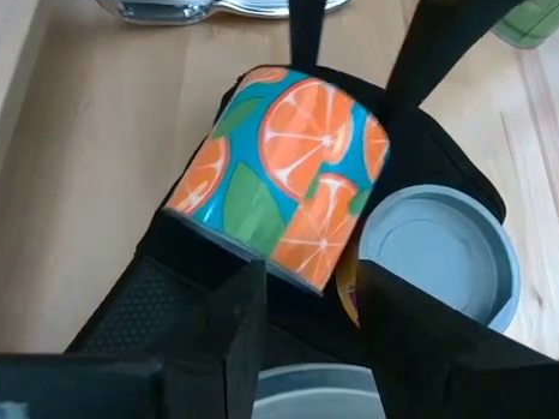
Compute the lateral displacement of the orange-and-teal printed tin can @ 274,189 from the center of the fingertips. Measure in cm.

1.0 cm left

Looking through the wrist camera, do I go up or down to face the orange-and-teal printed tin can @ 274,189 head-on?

up

